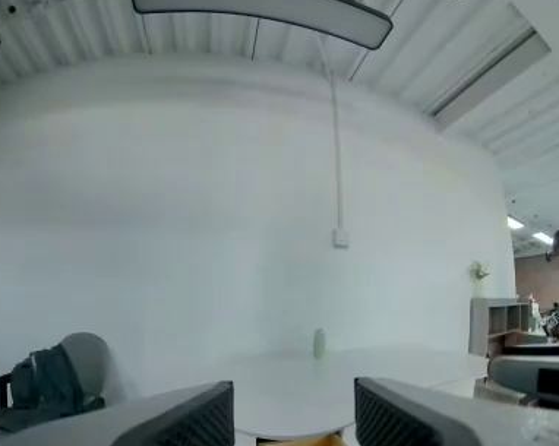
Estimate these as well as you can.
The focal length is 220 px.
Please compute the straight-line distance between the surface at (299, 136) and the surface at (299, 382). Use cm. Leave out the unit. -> 119.0
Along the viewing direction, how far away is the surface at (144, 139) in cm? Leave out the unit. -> 105.4
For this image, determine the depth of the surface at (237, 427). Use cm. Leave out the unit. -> 31.0
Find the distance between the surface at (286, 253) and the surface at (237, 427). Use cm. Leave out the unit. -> 76.2
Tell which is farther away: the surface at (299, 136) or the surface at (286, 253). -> surface at (299, 136)
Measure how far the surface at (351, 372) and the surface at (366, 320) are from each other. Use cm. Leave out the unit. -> 40.9
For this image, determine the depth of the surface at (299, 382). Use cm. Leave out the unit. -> 55.7
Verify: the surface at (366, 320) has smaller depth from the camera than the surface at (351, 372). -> no
